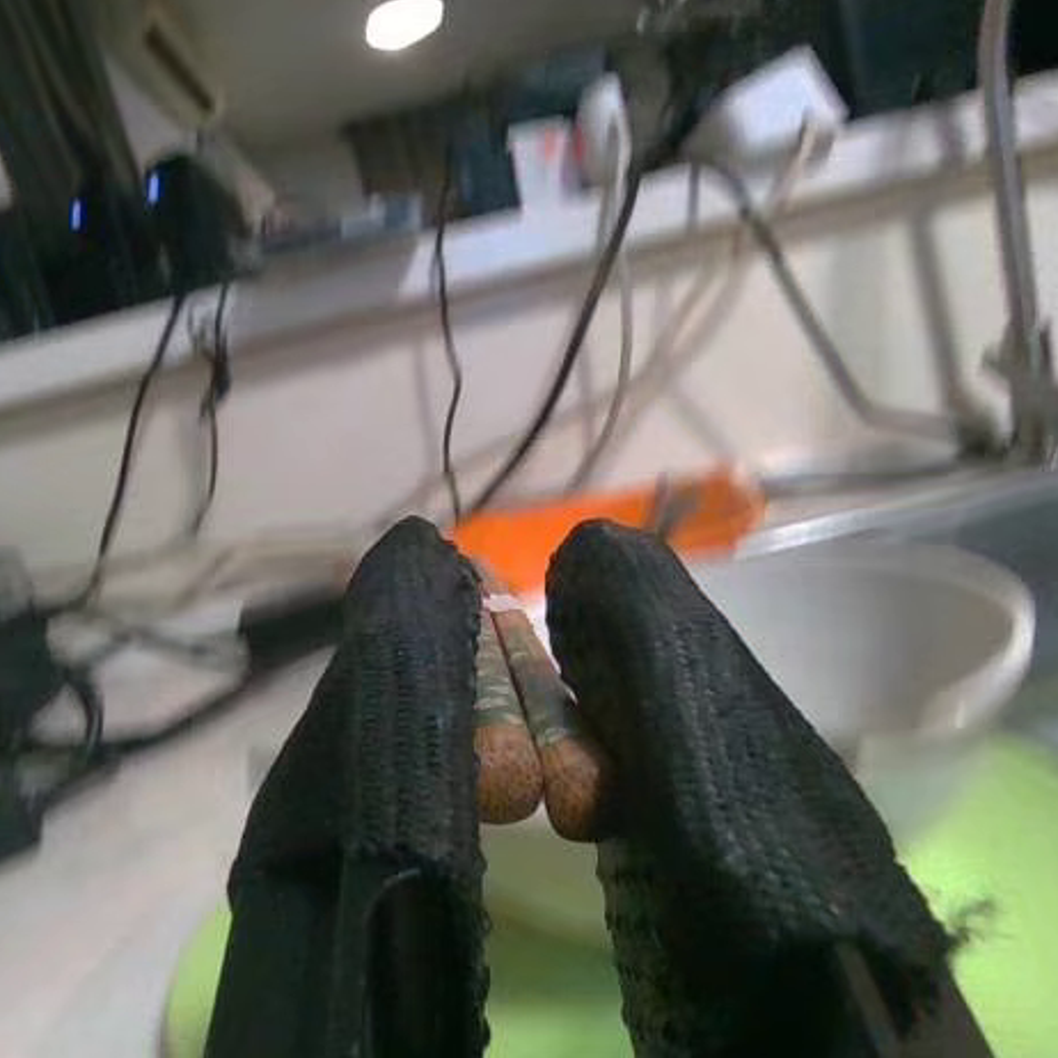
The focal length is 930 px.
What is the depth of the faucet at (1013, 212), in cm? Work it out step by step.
True size ~ 28.4 cm
Endpoints: (983, 12), (1052, 465)
Apparent size = sqrt((1052 - 983)**2 + (465 - 12)**2) = 458 px
Depth = focal length * true size / apparent size = 930 * 28.4 / 458 = 57.7 cm
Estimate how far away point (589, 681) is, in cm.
8.3
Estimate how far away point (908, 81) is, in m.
0.698
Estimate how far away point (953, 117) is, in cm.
60.2
